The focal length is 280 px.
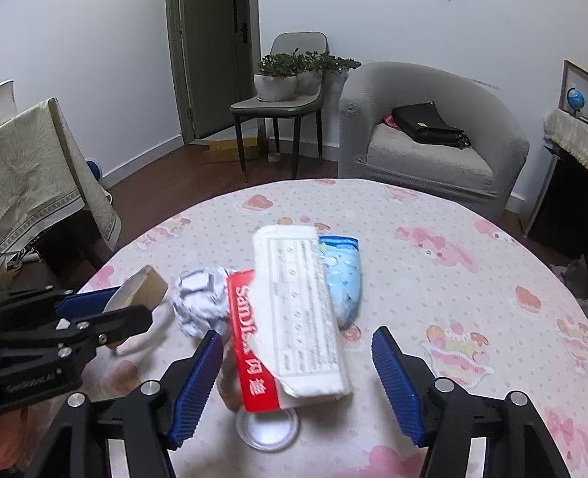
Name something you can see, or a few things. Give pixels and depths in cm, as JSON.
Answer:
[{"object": "SanDisk box", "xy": [292, 316], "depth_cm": 10.0}]

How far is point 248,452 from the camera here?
0.353 feet

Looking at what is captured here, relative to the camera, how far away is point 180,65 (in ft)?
5.962

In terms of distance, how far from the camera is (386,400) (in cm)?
12.7

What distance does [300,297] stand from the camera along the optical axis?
105mm

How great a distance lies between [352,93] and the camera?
0.818m

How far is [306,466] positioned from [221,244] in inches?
7.41

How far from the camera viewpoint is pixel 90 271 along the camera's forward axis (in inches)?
38.27

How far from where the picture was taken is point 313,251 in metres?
0.120

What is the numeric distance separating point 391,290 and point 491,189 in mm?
903

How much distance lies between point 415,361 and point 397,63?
1.429 metres

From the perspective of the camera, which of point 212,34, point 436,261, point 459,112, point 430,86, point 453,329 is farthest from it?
point 212,34

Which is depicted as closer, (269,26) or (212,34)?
(269,26)

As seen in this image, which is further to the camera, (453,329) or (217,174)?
(217,174)

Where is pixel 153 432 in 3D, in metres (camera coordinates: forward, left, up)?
(0.050, 0.036, -0.048)

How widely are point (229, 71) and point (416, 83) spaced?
1.897m

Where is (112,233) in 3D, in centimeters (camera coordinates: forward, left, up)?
(59.3, 46.2, 2.3)

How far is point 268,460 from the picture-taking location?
104 mm
